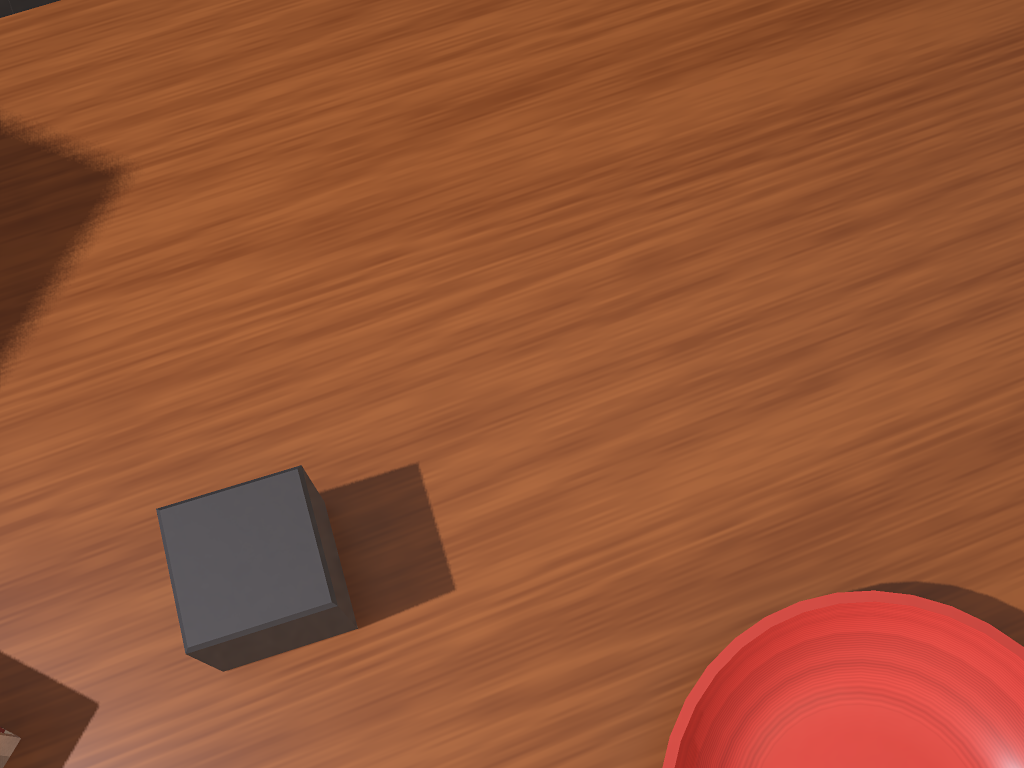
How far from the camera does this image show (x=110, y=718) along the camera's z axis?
0.304 m

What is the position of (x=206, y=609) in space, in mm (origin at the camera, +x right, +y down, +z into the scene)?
(-79, 58, 276)

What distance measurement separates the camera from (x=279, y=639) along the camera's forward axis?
29.2 centimetres

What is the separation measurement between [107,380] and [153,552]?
0.196ft

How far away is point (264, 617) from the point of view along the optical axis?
0.275 m

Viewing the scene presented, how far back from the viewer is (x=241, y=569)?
0.917 feet

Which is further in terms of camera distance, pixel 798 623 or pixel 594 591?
pixel 594 591

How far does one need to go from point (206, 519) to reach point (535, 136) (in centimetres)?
17.7

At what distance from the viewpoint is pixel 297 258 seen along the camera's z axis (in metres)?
0.358

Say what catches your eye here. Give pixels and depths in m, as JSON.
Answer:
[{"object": "cube", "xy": [255, 570], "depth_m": 0.279}]

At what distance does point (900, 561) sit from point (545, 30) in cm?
22.2

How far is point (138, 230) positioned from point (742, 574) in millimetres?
228

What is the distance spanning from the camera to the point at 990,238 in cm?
36.0

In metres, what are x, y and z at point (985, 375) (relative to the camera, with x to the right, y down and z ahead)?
(0.151, -0.003, 0.342)

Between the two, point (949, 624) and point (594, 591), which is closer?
point (949, 624)

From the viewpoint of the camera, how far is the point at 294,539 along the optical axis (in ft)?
0.926

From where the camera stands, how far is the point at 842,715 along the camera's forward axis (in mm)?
300

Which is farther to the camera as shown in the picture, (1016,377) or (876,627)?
(1016,377)
